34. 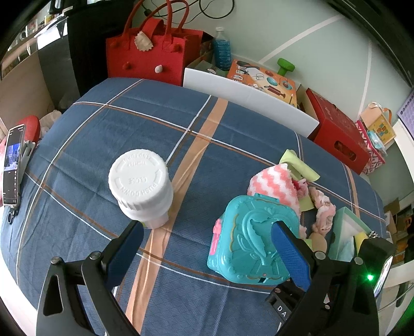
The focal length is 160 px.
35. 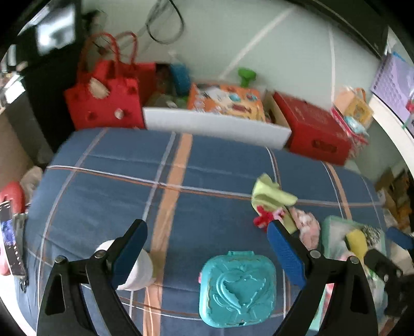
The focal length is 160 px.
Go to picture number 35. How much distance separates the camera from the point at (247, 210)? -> I'd estimate 270 mm.
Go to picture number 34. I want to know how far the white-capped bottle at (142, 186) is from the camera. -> About 113 mm.
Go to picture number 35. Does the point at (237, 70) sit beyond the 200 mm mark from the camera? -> Yes.
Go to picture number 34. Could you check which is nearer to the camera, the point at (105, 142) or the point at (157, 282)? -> The point at (157, 282) sits closer.
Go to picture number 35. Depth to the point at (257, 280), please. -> Around 129 mm.
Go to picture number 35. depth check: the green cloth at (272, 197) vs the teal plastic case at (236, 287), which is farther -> It's the green cloth.
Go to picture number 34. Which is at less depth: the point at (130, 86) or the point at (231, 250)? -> The closer one is the point at (231, 250).
